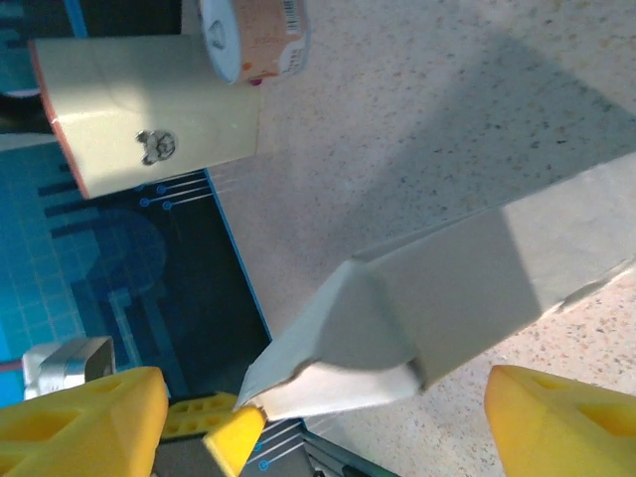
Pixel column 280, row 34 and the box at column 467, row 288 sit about 11.0in from each other.
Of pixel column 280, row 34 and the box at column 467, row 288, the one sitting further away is pixel column 280, row 34.
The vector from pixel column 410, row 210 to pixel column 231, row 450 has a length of 7.3in.
